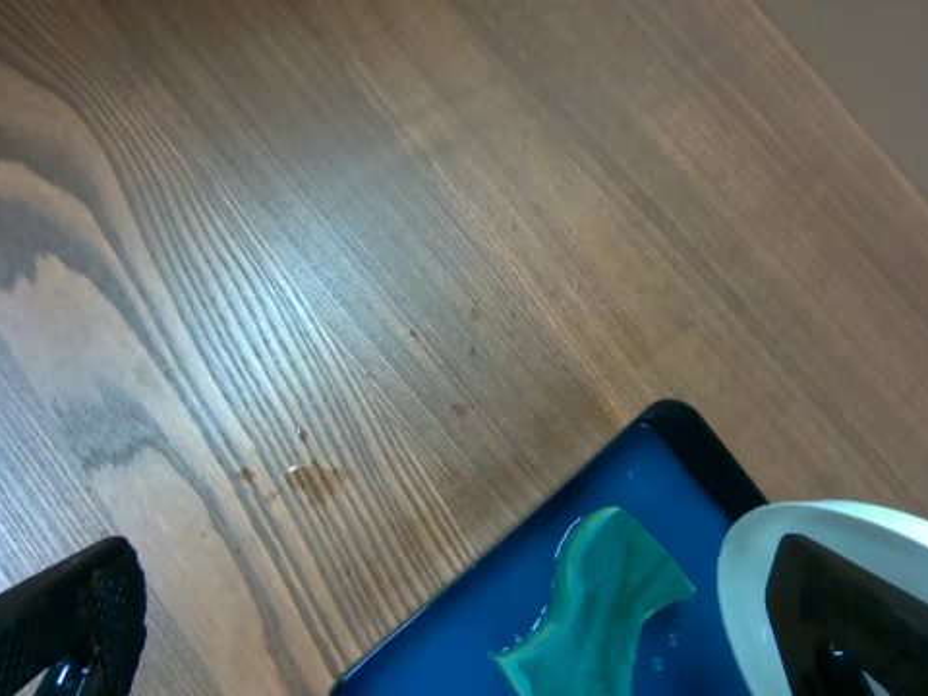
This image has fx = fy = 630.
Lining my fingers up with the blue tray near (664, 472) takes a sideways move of 13.3 cm right.
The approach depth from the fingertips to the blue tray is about 25.6 cm.
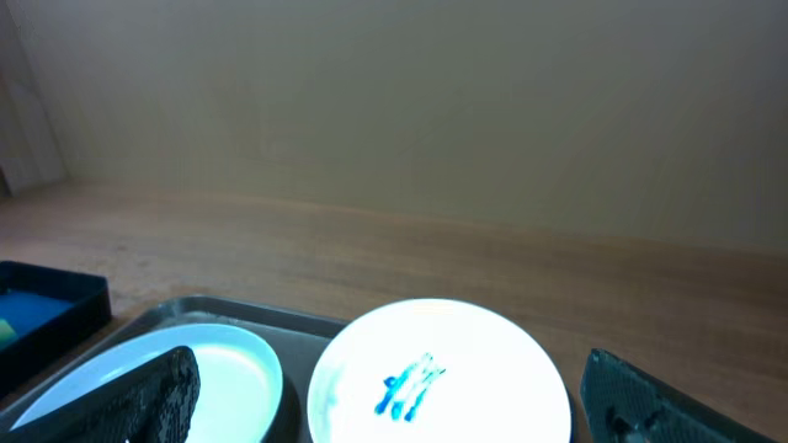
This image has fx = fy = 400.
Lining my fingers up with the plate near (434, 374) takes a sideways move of 3.4 cm right.
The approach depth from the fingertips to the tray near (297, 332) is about 23.8 cm.
